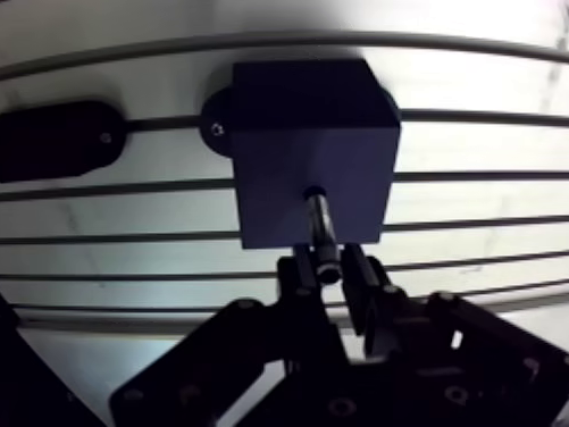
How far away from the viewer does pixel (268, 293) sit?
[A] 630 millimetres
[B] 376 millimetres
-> B
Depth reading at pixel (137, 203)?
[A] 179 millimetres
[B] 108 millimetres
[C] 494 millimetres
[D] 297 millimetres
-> D
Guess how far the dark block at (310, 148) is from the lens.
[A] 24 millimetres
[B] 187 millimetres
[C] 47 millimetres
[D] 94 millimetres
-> B
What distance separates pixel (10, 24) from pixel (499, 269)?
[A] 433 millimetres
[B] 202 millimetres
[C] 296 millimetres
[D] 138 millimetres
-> A
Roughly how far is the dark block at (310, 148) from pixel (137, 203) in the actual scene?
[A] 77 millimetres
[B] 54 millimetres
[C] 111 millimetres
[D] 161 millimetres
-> D
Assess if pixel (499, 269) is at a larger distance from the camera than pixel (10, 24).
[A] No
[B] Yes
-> B
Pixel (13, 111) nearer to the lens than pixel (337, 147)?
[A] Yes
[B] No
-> B
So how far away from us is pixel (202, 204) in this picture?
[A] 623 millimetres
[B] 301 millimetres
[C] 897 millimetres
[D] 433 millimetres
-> B
